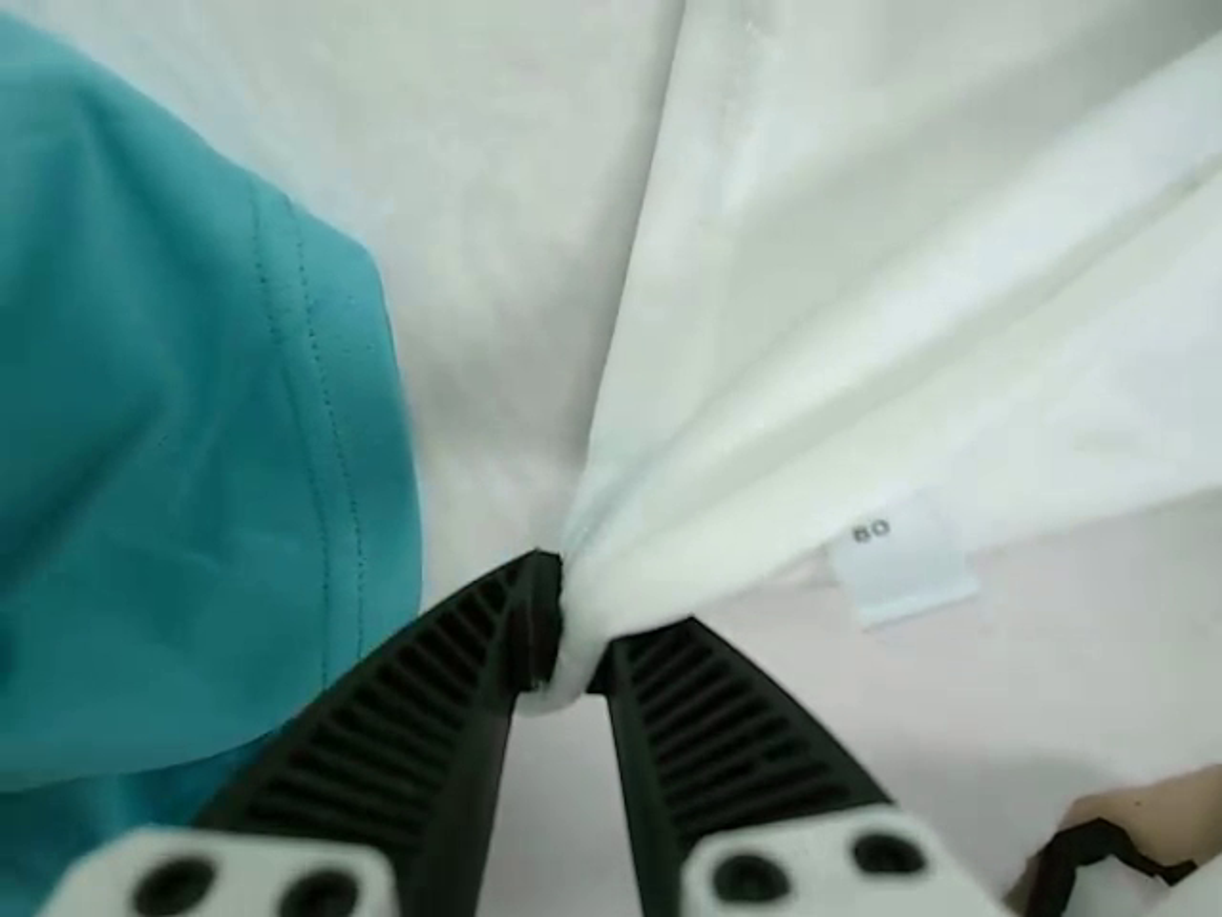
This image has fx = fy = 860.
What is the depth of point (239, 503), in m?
0.173
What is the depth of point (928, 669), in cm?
19.5
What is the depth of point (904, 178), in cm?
15.5
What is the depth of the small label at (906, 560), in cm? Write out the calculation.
Physical size ≈ 2.6 cm
Edge pixels: (846, 591), (959, 535)
Size in the image = √((959 - 846)² + (591 - 535)²) = 126 px
Distance = focal length × physical size / size in the image = 860 × 2.6 / 126 = 17.7 cm
